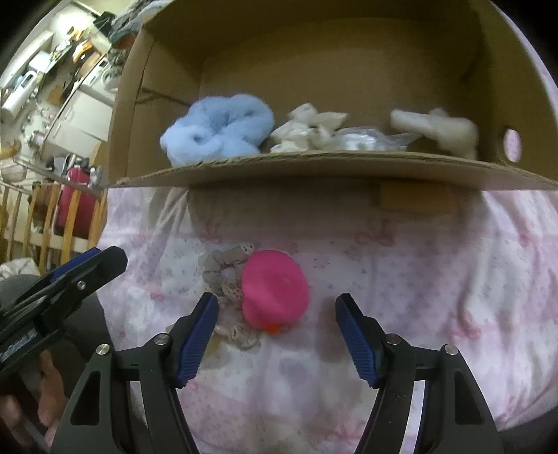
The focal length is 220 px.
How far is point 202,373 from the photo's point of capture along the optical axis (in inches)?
5.72

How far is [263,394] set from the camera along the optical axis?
0.122 metres

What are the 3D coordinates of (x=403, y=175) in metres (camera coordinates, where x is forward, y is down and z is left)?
(0.096, -0.035, -0.067)

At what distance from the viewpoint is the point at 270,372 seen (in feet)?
0.425

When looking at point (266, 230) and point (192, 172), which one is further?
point (266, 230)

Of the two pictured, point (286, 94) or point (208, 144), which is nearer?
point (208, 144)

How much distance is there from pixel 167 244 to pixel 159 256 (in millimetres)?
18

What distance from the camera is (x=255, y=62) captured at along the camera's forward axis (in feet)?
0.535

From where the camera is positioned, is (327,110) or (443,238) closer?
(443,238)

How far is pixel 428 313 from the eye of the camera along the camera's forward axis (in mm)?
100

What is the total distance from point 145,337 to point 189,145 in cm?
19.0

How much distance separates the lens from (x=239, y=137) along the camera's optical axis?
0.478 feet

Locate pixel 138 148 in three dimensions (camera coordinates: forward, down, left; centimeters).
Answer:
(15.0, -8.4, 12.5)

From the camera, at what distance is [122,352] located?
63 millimetres

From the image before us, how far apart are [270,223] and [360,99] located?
0.403 ft

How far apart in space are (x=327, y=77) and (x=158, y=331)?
0.282 m

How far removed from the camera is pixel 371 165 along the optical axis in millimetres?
71

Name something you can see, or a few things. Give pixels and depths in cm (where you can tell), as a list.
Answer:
- cardboard box (314, 167)
- white soft toy (436, 131): 9.4 cm
- beige lace scrunchie (223, 269)
- wooden rack (49, 216)
- fluffy light-blue scrunchie (220, 129): 14.3 cm
